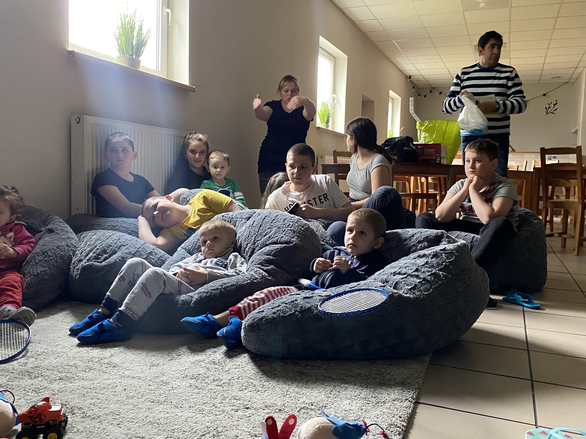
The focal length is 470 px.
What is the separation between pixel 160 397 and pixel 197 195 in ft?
4.96

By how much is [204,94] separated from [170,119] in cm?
40

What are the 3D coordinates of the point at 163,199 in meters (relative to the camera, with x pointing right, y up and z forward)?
(-0.66, 0.10, 2.39)

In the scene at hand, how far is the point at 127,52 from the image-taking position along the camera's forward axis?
9.06 feet

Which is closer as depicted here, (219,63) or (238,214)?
(238,214)

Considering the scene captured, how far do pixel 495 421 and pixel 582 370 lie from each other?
1.64 feet

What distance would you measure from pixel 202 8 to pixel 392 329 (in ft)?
9.16

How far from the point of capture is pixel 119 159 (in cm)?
257

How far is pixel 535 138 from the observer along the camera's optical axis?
9.23 metres

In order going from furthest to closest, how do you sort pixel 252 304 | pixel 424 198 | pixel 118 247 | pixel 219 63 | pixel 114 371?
pixel 424 198, pixel 219 63, pixel 118 247, pixel 252 304, pixel 114 371

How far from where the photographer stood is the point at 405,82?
355 inches

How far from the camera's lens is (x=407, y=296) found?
1.37m

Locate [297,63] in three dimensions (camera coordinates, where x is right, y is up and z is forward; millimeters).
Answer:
(41, 1562, 4676)

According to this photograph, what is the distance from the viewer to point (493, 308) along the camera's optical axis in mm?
2080

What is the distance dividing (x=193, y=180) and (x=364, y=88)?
431 centimetres

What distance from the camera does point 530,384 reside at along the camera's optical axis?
4.17ft

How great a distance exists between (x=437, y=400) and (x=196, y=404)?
23.4 inches

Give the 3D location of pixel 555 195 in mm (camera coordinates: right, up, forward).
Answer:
(4269, 396, 7586)

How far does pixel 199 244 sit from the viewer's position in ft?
6.85

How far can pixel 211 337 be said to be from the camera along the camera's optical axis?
61.3 inches

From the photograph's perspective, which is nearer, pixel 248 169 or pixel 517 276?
pixel 517 276

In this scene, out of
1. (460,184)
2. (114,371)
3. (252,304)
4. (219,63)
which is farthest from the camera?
(219,63)

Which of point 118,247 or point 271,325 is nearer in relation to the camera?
point 271,325
